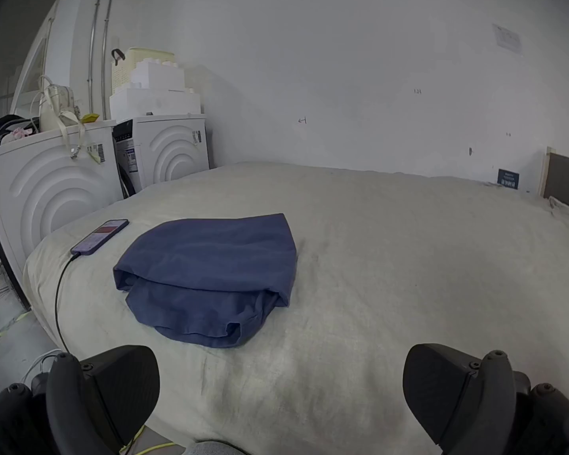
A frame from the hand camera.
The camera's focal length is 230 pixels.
**Distance of the spot at pixel 305,271 from the lens? Use cm.**
30.4 cm.

**Who's closer to the camera, the spot at pixel 409,299 or the spot at pixel 267,149?**
The spot at pixel 409,299.

**Estimate how far from the lens the spot at pixel 297,57 is. Use cm.**
105.2 cm.

**i need the depth for the spot at pixel 266,170
Use cm.**
102.1 cm.

**Distance of the spot at pixel 212,53 from camera < 230 cm? Reply YES or NO.**
YES.

**The spot at pixel 305,271 and the spot at pixel 267,149: distance? Use cm.**
117.0 cm.

**what is distance of the spot at pixel 129,257 to the camera
Use cm.**
24.9 cm.

**Now find how far the spot at pixel 297,57 is from the spot at pixel 129,257. Use cm.**
132.3 cm.

